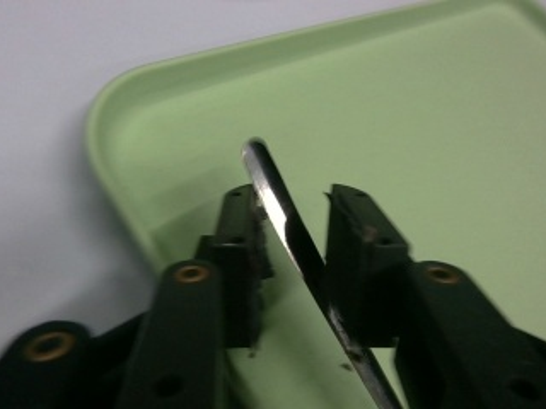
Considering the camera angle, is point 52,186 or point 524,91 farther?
point 524,91

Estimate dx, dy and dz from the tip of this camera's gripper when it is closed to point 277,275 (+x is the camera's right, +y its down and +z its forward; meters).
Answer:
(-0.004, 0.015, 0.005)

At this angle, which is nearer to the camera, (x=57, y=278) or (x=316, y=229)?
(x=57, y=278)

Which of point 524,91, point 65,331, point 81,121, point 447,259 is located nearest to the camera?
point 65,331

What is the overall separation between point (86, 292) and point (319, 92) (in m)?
0.130

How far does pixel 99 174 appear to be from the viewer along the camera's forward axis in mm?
107

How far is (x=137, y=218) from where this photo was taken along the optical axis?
4.21 inches

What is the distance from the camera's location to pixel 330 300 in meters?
0.092

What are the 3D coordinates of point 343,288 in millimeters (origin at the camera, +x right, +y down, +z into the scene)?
(16, 19, 85)

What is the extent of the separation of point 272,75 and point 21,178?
0.355 feet

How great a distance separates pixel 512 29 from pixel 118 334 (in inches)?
14.38

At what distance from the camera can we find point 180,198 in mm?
121

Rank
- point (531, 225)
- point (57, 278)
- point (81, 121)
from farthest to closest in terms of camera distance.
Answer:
point (531, 225)
point (81, 121)
point (57, 278)

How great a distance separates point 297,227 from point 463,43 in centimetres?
23.7

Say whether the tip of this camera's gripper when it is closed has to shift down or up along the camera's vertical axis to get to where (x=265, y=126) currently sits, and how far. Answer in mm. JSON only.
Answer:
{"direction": "up", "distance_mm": 39}

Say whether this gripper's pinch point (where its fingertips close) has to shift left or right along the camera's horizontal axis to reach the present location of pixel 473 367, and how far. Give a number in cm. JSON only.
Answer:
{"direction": "right", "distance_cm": 2.2}

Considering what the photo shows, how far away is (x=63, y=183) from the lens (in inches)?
4.47

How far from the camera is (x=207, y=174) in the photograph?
0.426 ft

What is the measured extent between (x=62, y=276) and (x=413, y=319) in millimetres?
91

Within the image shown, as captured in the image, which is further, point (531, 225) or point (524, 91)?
point (524, 91)

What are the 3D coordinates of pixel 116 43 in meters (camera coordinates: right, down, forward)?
(-0.065, -0.067, 0.150)

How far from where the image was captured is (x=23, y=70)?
12.8 cm

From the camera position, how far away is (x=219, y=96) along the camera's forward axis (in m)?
0.150

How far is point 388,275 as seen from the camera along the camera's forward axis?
76 millimetres

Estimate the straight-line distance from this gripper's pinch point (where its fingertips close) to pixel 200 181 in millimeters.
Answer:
37

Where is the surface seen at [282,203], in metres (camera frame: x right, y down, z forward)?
(0.002, 0.000, 0.093)

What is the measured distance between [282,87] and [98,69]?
7.6 centimetres
